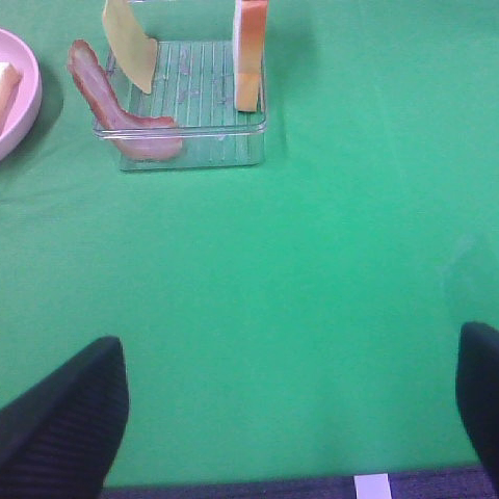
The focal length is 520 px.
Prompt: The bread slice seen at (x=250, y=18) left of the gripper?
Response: Yes

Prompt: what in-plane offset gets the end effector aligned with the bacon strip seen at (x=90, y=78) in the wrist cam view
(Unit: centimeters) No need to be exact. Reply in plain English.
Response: Move the gripper 14 centimeters left and 4 centimeters up.

